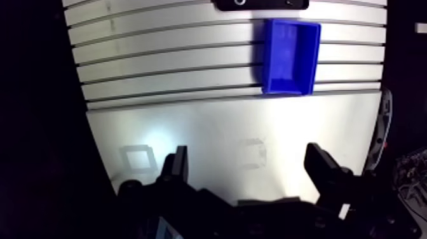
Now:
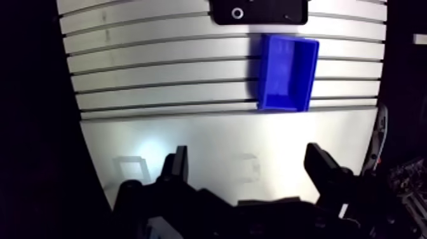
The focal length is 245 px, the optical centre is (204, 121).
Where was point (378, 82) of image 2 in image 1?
[381, 66]
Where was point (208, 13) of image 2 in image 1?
[211, 0]
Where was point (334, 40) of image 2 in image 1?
[336, 25]
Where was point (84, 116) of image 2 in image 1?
[90, 106]
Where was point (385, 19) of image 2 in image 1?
[385, 4]
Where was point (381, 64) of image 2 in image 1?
[383, 48]
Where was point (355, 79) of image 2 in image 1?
[358, 63]
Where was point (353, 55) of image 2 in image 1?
[355, 39]
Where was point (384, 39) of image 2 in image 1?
[385, 23]
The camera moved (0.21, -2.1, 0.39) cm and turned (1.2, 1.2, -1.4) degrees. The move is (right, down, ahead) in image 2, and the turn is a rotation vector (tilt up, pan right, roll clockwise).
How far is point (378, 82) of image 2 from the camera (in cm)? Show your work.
In image 1: (381, 66)
Lens distortion: too large to triangulate
Depth by eye ≈ 51.6 cm
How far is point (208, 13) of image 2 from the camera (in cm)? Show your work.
In image 1: (211, 0)
Lens distortion: too large to triangulate
Depth by eye ≈ 47.6 cm
